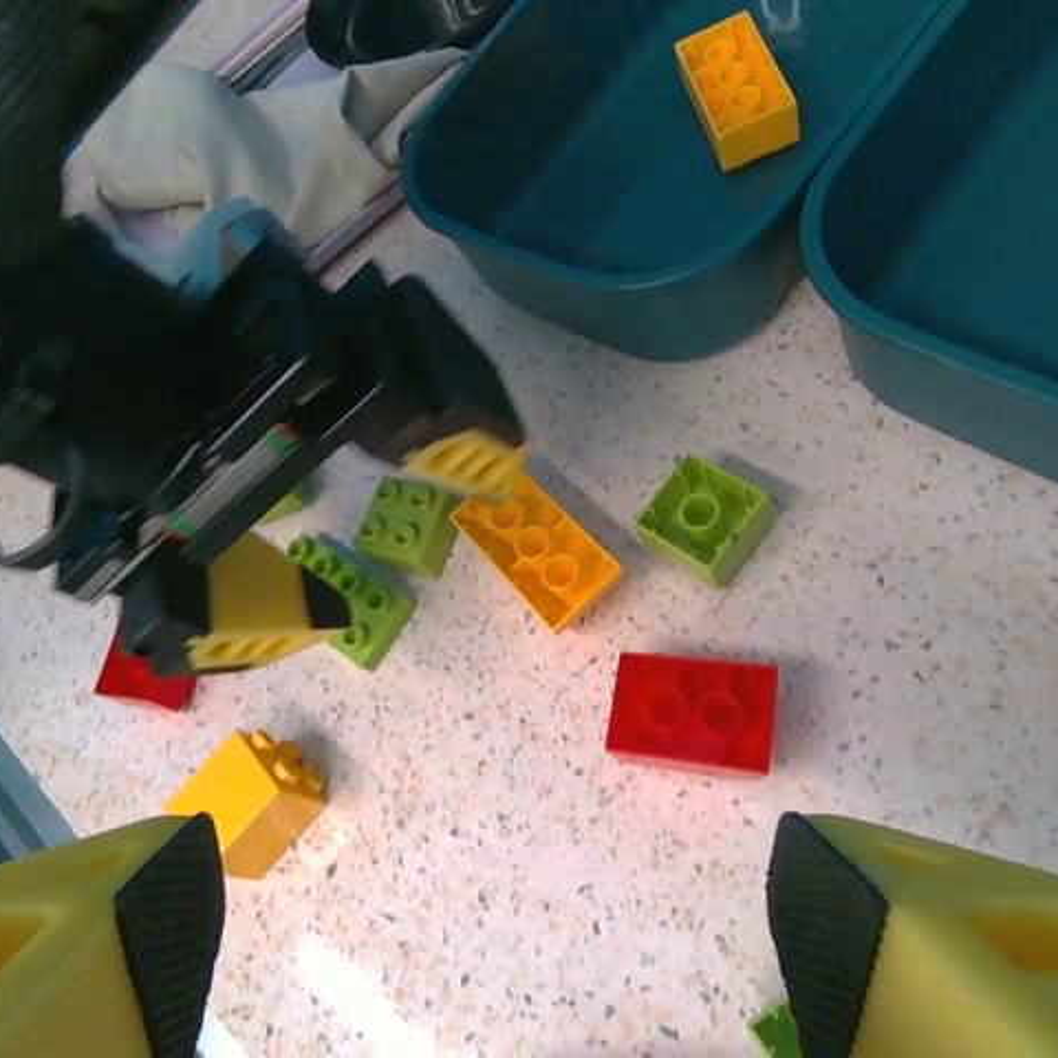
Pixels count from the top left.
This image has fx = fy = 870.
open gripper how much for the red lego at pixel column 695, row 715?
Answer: roughly 3 centimeters
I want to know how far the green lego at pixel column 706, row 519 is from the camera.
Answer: The camera is 29 centimeters from the green lego at pixel column 706, row 519.
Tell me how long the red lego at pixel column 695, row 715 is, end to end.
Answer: 5 centimeters, roughly.
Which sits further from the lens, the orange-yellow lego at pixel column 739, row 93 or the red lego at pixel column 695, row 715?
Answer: The orange-yellow lego, I'd say.
